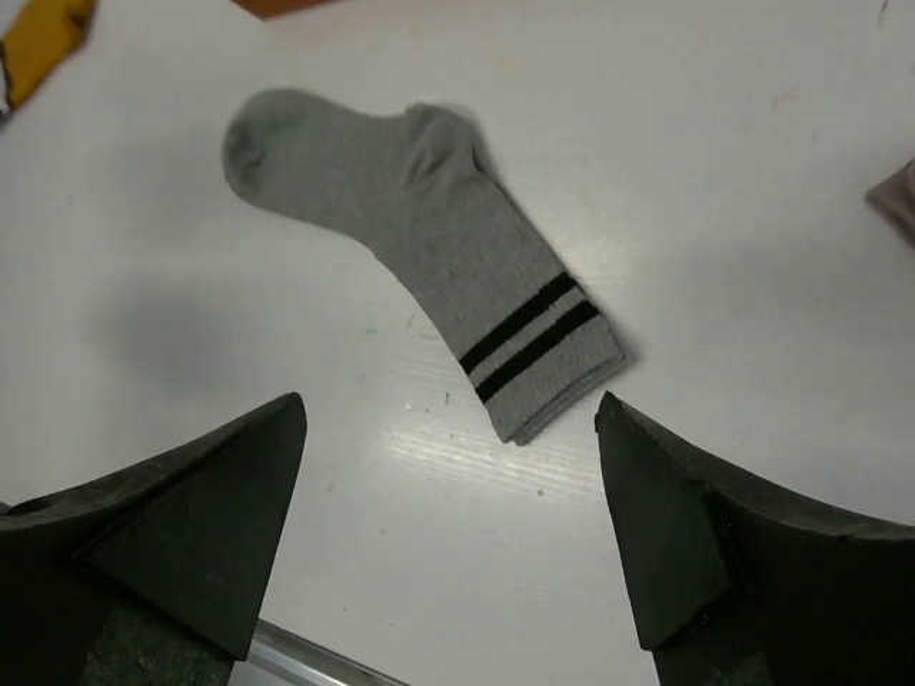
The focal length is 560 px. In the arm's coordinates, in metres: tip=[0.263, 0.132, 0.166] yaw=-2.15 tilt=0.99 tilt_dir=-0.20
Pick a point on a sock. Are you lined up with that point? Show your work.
Sock: at (402, 185)
Going straight down, the gripper lands at: (609, 382)
Offset right in the image ≈ -0.125 m
Offset up in the image ≈ 0.116 m
Image right, in the arm's axes = (cos(yaw), sin(yaw)) = (cos(-2.15), sin(-2.15)) = (-0.547, -0.837)
Image up, in the arm's axes = (-sin(yaw), cos(yaw)) = (0.837, -0.547)
Move = offset right * image right + offset up * image up = -0.125 * (-0.547, -0.837) + 0.116 * (0.837, -0.547) = (0.165, 0.041) m
New position = tip + move = (0.263, 0.132) + (0.165, 0.041) = (0.428, 0.173) m
Length of the move = sqrt(0.165^2 + 0.041^2) = 0.170 m
Lined up (within 0.02 m)? 0.170 >= 0.02, so no
